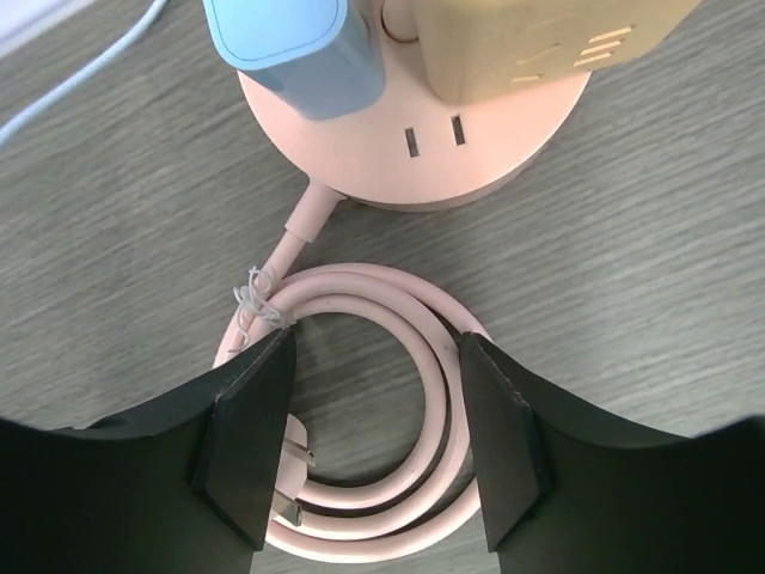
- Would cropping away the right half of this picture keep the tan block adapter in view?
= no
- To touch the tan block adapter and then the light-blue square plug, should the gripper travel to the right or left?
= left
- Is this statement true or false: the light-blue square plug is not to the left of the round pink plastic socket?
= false
